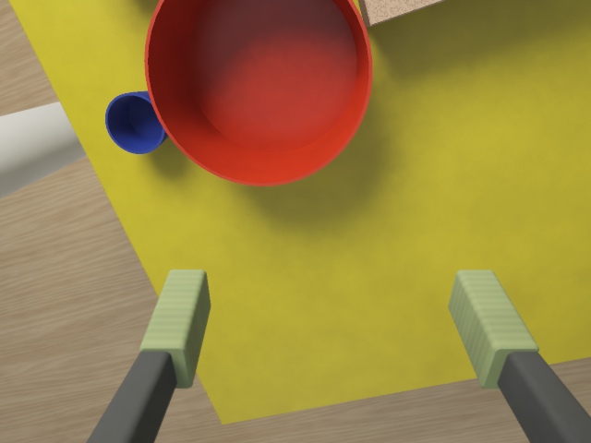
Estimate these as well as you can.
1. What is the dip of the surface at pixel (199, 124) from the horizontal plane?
~86 deg
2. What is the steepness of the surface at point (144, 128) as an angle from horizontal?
~0 deg
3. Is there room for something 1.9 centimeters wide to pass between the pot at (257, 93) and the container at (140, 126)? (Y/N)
N
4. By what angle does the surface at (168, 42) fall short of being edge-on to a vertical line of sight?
~3 deg
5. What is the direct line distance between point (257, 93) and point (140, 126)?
~9.0 centimeters
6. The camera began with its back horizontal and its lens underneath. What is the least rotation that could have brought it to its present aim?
~23 deg
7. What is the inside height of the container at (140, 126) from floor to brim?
~2.9 centimeters
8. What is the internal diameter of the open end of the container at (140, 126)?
~3.8 centimeters
